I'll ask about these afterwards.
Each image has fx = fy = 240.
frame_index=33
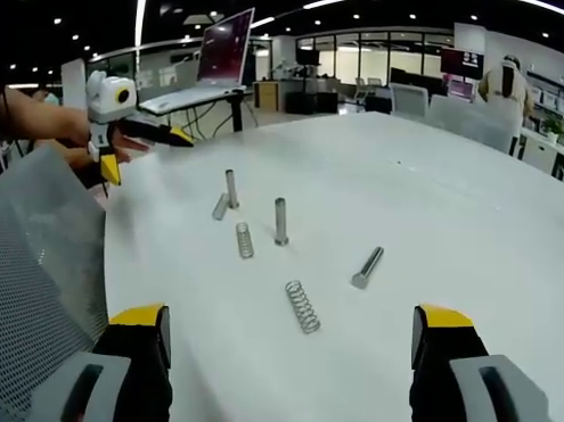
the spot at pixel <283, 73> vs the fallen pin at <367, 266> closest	The fallen pin at <367, 266>.
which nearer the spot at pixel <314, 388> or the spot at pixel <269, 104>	The spot at pixel <314, 388>.
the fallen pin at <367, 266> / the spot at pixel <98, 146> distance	0.40 m.
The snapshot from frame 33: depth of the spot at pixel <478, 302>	0.18 m.
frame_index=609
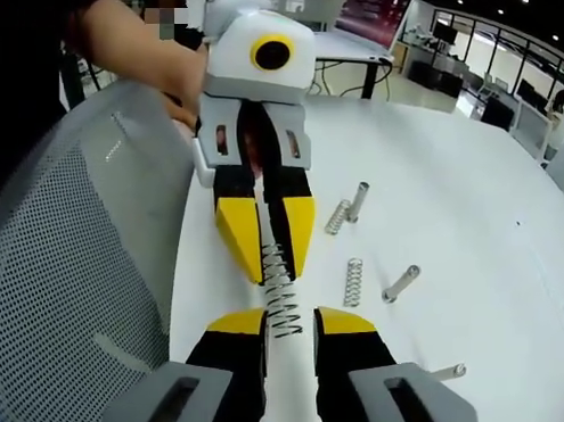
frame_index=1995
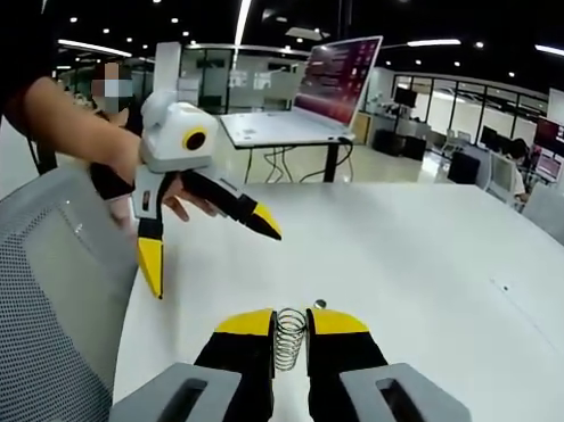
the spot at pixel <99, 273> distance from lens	0.22 m.
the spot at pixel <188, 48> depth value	4.60 m.
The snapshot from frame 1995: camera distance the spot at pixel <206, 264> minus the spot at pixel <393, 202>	-0.27 m.
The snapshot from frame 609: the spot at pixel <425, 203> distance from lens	0.33 m.
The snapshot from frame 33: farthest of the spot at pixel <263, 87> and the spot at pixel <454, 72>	The spot at pixel <263, 87>.
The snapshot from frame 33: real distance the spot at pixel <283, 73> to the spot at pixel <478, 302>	6.01 m.
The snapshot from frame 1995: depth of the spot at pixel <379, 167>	3.82 m.
